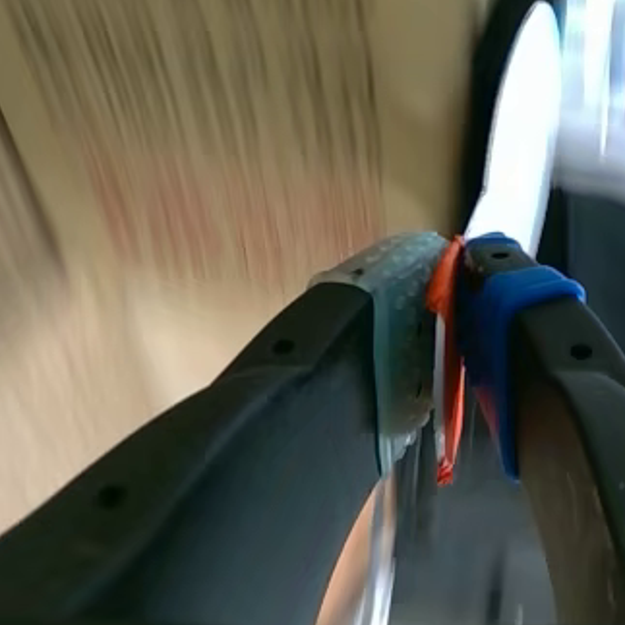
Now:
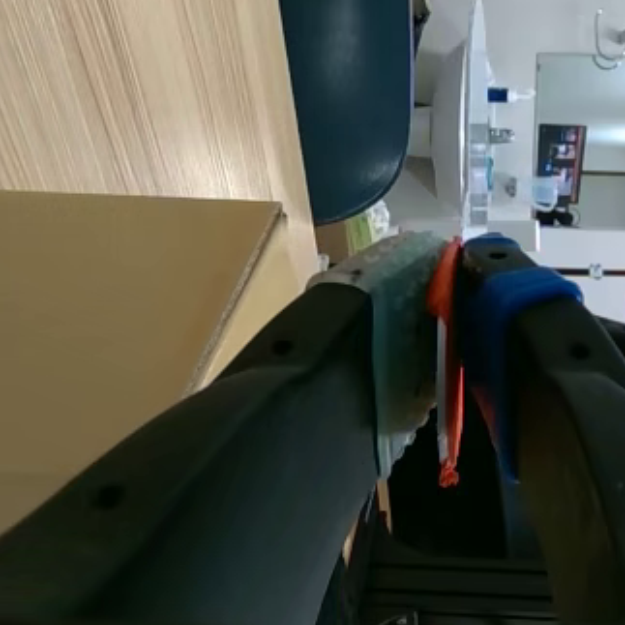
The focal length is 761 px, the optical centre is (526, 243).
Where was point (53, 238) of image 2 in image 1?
out of view
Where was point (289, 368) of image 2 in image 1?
on the gripper
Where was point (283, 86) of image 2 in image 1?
out of view
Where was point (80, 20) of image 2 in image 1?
out of view
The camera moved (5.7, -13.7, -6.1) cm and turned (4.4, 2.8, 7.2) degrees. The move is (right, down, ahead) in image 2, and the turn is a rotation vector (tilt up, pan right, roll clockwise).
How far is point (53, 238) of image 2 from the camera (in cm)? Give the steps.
Match in image 1: out of view, so can't triangulate
Depth by eye ≈ 20.4 cm
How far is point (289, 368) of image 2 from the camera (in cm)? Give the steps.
Match in image 1: it moves with the camera, so can't triangulate
Depth by eye ≈ 8.5 cm
